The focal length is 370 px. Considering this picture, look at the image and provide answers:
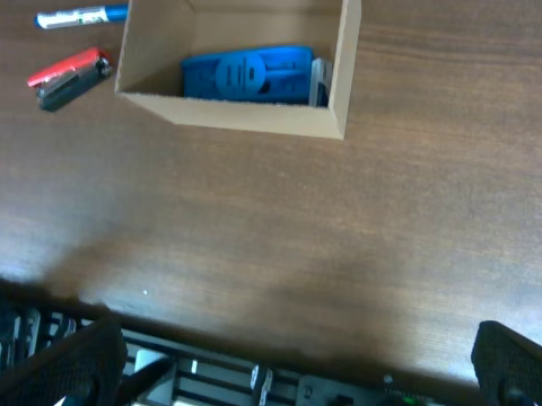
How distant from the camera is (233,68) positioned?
377mm

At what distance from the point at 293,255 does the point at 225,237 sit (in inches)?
3.03

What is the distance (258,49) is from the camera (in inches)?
15.79

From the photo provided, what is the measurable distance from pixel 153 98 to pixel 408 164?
24.3 cm

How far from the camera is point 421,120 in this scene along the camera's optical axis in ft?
1.144

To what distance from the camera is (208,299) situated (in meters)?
0.402

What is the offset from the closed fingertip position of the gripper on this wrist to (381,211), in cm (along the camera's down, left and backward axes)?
(-2.6, -10.2, -26.1)

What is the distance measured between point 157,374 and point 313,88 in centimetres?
31.7

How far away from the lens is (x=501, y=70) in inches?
13.00

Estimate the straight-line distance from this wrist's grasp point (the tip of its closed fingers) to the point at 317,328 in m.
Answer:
0.291

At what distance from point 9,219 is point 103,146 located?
6.26 inches

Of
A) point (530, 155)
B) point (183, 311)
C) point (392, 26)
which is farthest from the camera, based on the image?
point (183, 311)

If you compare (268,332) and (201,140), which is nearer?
(268,332)

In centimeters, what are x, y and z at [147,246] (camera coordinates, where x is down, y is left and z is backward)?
(4.9, 13.9, -42.6)

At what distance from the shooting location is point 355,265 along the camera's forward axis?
1.182 ft

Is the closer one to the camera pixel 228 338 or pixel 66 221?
pixel 228 338

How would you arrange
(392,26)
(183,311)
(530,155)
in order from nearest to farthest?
(530,155) → (392,26) → (183,311)

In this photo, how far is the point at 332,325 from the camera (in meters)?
0.364

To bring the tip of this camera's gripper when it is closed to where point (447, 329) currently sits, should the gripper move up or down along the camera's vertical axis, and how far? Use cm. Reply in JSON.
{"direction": "down", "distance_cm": 8.6}

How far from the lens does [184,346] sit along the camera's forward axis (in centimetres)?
39.5

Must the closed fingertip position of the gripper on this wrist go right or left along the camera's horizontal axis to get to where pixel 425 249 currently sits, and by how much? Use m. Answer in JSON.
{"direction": "right", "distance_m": 0.141}

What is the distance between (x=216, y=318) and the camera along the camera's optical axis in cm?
39.9

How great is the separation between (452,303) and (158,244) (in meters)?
0.314

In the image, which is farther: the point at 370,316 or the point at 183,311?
the point at 183,311

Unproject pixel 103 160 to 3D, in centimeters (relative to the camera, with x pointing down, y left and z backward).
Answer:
(-5.0, 19.7, -44.8)

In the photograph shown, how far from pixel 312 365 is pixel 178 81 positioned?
33.6 cm

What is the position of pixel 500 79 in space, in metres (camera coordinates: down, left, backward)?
(-0.118, -0.219, -0.330)
